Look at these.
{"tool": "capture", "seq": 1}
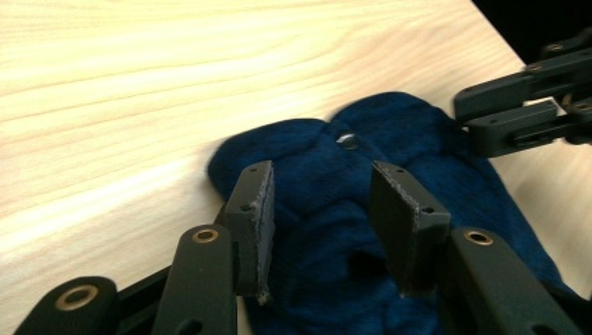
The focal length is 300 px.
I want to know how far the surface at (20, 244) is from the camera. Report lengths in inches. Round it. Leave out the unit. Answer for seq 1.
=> 4
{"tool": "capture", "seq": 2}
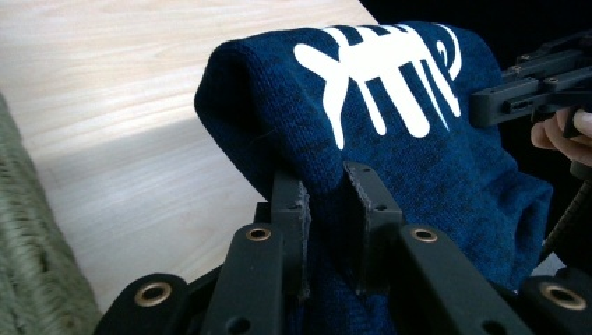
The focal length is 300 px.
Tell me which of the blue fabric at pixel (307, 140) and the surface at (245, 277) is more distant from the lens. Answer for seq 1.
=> blue fabric at pixel (307, 140)
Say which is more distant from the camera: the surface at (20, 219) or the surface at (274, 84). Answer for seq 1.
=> surface at (274, 84)
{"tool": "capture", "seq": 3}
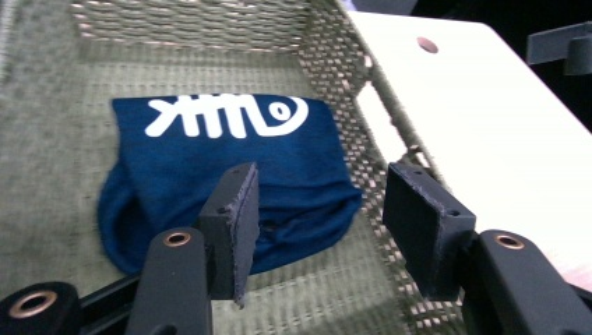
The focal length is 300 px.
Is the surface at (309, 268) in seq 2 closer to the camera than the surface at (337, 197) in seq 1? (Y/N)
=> Y.
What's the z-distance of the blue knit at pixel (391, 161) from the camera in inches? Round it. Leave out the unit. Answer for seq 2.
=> 5
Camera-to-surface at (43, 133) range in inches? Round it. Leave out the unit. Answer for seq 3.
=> 8
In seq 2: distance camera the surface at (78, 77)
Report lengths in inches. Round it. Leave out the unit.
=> 10
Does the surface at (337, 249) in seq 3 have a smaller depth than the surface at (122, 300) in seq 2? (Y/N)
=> N.
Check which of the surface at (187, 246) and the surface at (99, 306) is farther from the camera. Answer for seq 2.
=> surface at (187, 246)
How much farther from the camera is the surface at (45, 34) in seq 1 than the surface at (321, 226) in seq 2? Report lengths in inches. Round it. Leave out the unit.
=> 2
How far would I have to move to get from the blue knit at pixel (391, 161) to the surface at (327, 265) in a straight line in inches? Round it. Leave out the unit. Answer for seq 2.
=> 2
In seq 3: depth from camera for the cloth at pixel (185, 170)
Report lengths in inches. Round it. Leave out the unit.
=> 9
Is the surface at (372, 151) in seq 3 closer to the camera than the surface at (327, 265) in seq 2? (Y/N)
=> N.
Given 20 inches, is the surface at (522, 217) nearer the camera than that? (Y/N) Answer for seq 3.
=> Y.
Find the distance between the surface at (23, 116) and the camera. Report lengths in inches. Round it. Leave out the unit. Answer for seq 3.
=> 7
